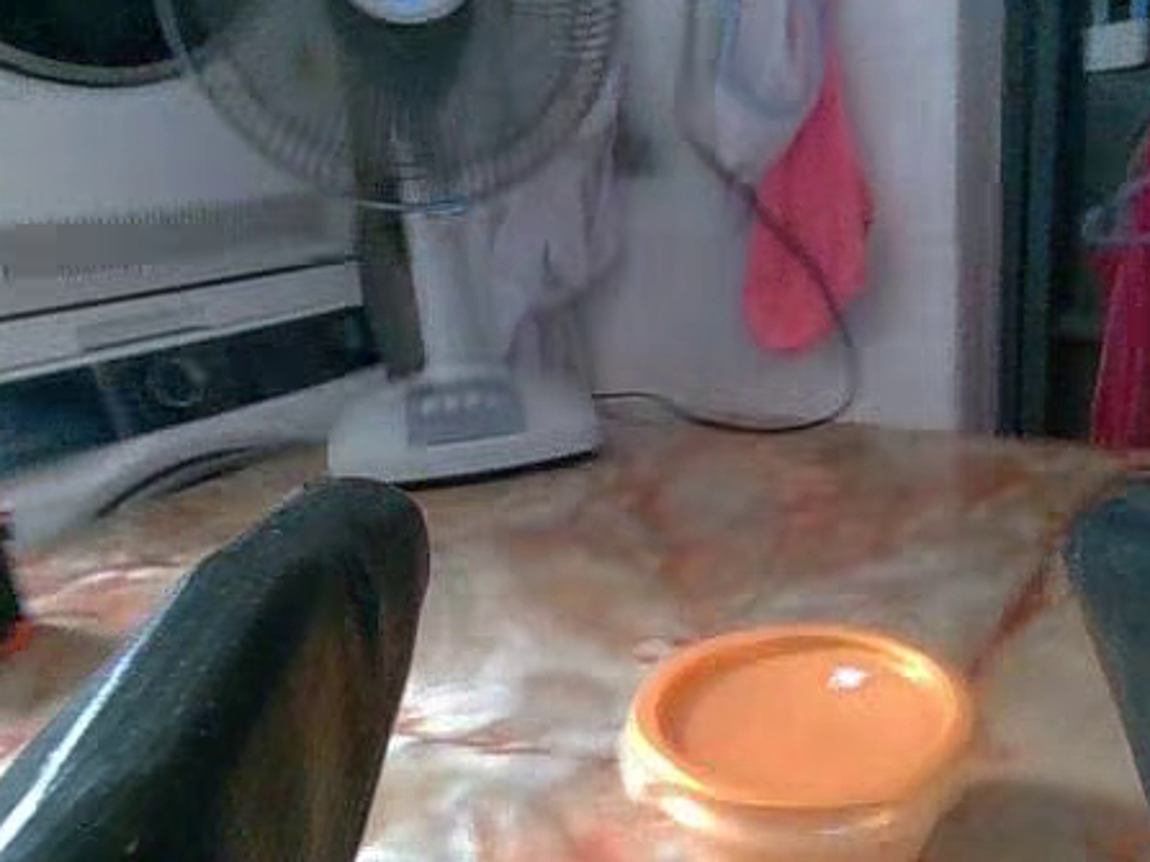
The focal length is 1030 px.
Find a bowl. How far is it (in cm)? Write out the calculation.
Pixel: (803, 747)
Opposite edges: (657, 670), (931, 828)
Apparent span = sqrt((931 - 657)^2 + (828 - 670)^2) = 316 px
Physical span: about 11.9 cm
Depth = focal length * physical span / apparent span = 1030 * 11.9 / 316 = 38.8 cm
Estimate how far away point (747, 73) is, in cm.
90.5
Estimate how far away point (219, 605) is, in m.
0.072
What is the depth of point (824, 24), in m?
0.896
